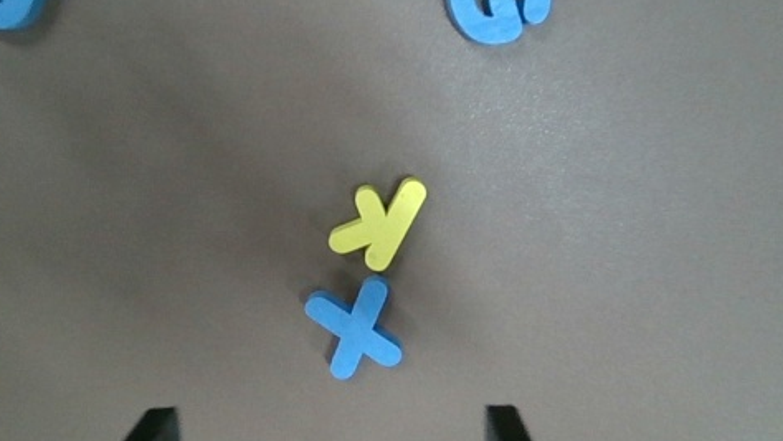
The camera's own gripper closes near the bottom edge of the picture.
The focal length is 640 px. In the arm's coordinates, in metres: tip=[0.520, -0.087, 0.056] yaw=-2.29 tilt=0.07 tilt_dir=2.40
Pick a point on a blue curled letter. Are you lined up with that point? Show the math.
Blue curled letter: pixel (491, 22)
Going straight down, the gripper lands at: (342, 338)
Error right in the image ≈ 0.049 m
Error up in the image ≈ 0.105 m
Image right, in the arm's axes = (cos(yaw), sin(yaw)) = (cos(-2.29), sin(-2.29)) = (-0.659, -0.752)
Image up, in the arm's axes = (-sin(yaw), cos(yaw)) = (0.752, -0.659)
Move = error right * image right + error up * image up = 0.049 * (-0.659, -0.752) + 0.105 * (0.752, -0.659) = (0.047, -0.106) m
Target = tip + move = (0.520, -0.087) + (0.047, -0.106) = (0.567, -0.193) m
Length of the move = sqrt(0.047^2 + (-0.106)^2) = 0.116 m
Lined up (within 0.02 m)? 0.116 >= 0.02, so no
